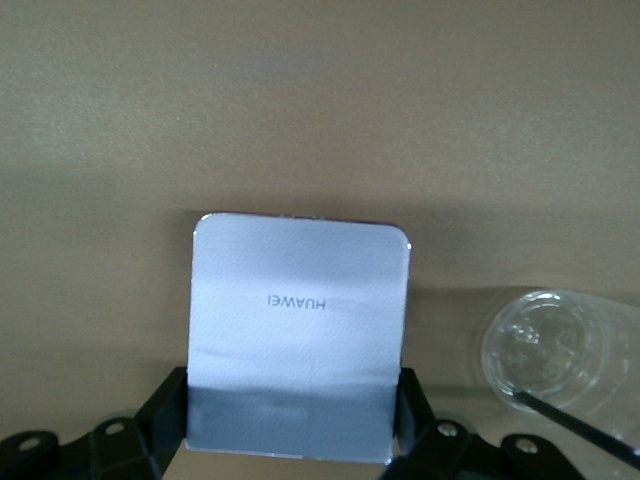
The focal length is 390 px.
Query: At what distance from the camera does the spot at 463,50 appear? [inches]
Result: 6 in
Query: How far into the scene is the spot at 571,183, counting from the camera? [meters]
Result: 0.18 m
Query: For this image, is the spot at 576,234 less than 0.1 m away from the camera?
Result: No
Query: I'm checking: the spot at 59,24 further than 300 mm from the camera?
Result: No
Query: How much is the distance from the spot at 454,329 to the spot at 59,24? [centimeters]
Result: 21 cm
